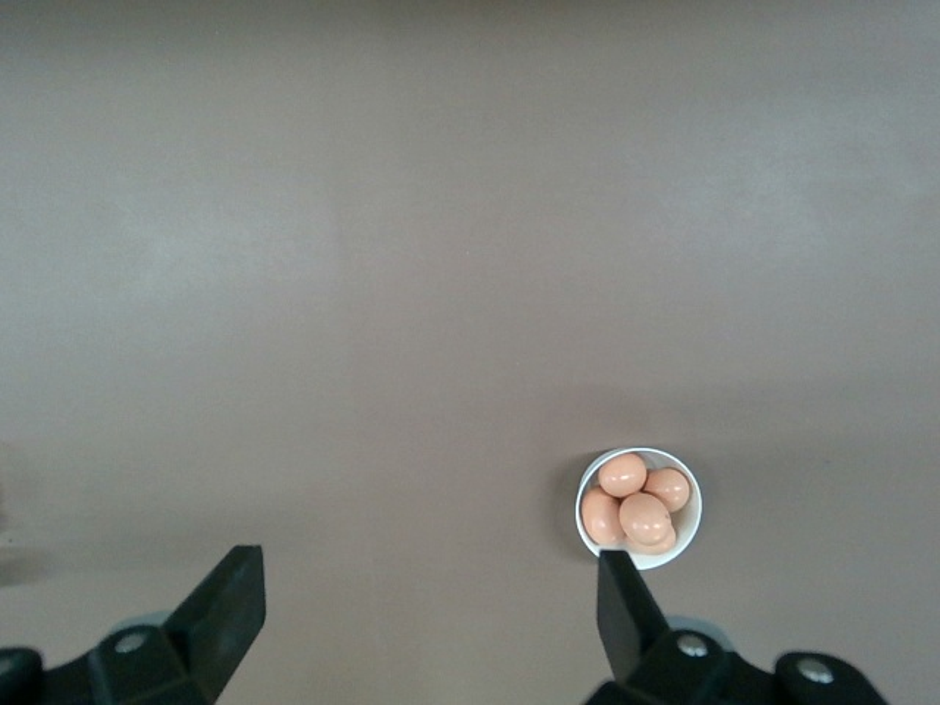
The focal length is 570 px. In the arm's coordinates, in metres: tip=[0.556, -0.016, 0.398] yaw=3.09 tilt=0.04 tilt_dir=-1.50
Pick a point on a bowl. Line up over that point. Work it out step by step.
Bowl: pixel (639, 507)
Spot straight below the gripper: (460, 383)
Error right in the picture ≈ 0.160 m
Error up in the picture ≈ -0.107 m
Picture right, in the arm's axes = (cos(yaw), sin(yaw)) = (cos(3.09), sin(3.09)) = (-0.999, 0.052)
Picture up, in the arm's axes = (-sin(yaw), cos(yaw)) = (-0.052, -0.999)
Move = error right · picture right + error up · picture up = 0.160 · (-0.999, 0.052) + (-0.107) · (-0.052, -0.999) = (-0.154, 0.115) m
Goal = tip + move = (0.556, -0.016) + (-0.154, 0.115) = (0.402, 0.099) m
Length of the move = √((-0.154)² + 0.115²) = 0.192 m
Already lined up (within 0.02 m)? 0.192 ≥ 0.02, so no
